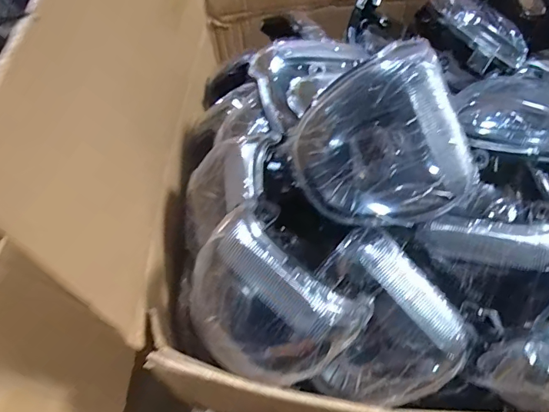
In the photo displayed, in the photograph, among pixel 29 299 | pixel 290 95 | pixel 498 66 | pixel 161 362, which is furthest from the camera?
pixel 498 66

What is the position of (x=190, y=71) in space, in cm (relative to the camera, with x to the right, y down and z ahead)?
(-10.2, -16.2, 52.3)

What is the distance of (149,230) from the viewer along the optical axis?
0.405 m

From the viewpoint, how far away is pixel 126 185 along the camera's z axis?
1.168ft

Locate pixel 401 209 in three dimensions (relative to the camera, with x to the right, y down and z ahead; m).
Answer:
(0.100, 0.003, 0.339)

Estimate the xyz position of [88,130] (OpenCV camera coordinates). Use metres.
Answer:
(-0.124, -0.050, 0.288)

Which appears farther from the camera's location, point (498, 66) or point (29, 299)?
point (498, 66)

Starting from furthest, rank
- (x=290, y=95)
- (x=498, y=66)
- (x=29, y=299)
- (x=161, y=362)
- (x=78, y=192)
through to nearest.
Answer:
(x=498, y=66) → (x=29, y=299) → (x=290, y=95) → (x=161, y=362) → (x=78, y=192)

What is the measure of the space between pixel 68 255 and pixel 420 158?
27.2cm

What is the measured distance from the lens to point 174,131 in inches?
18.74

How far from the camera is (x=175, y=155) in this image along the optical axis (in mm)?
476

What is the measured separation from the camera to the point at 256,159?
0.376 metres

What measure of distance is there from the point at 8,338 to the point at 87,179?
0.206 meters

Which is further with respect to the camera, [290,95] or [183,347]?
[183,347]

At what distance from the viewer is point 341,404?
0.318 metres

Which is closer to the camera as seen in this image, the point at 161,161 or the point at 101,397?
the point at 161,161

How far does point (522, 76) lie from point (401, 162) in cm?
23.9

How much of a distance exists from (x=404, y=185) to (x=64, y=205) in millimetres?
246

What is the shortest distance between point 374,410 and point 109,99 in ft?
0.953

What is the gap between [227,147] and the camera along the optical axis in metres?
0.400

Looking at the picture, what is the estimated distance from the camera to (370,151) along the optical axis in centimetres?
33.0

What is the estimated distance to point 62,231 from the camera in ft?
1.018

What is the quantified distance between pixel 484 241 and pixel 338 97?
0.516 ft
